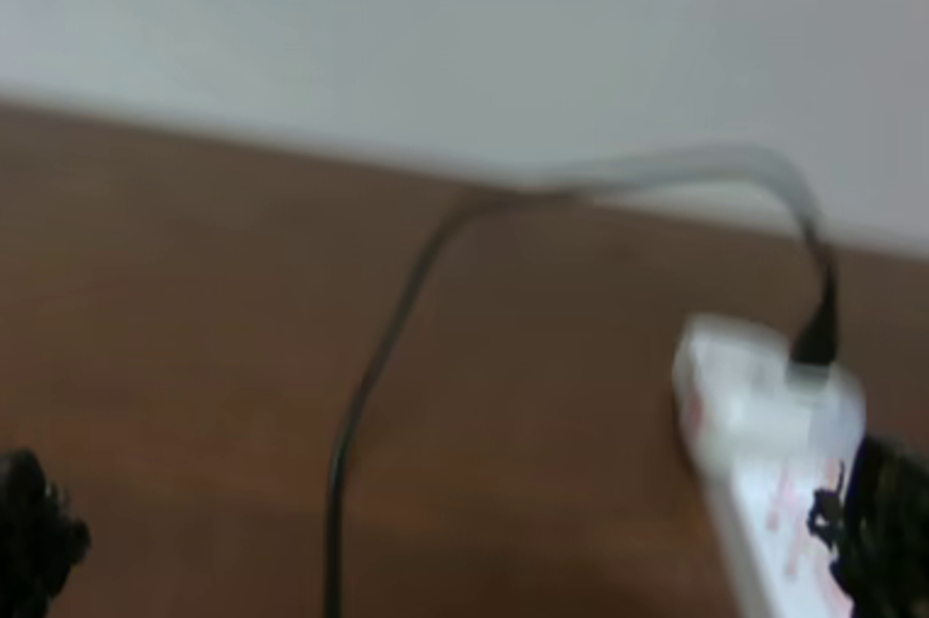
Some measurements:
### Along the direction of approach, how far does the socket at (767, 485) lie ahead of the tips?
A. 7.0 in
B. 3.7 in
A

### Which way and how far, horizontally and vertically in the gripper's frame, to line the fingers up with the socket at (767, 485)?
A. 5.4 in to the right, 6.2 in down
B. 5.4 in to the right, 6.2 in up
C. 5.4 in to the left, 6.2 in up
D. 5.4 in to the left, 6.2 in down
A

